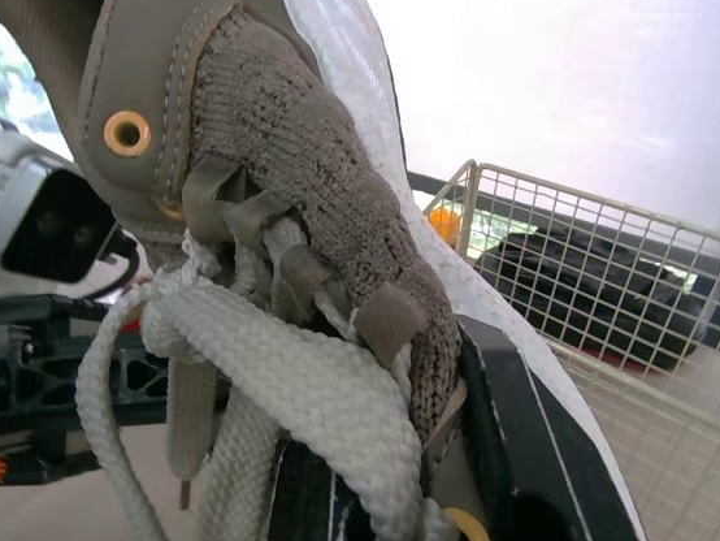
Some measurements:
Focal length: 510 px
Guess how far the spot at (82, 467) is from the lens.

The spot at (82, 467) sits about 16.9 centimetres away.

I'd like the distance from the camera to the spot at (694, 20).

Around 56.3 centimetres.

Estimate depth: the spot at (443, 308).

Maybe 7.4 centimetres.

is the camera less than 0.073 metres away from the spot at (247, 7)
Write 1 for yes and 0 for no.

0

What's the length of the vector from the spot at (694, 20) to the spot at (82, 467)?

The distance is about 70.3 centimetres.

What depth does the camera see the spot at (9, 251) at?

Around 17.1 centimetres.

